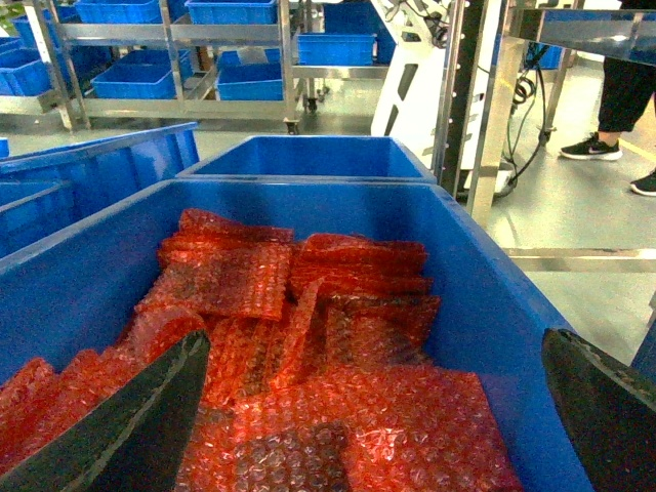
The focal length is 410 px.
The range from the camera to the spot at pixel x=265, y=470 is 22 cm.
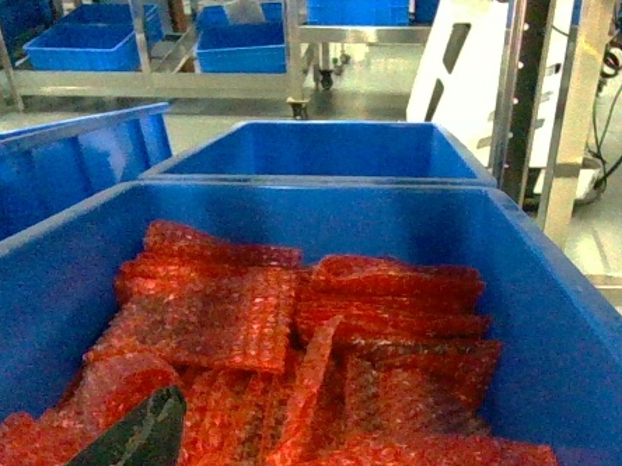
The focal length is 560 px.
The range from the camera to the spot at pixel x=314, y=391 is 33 cm.
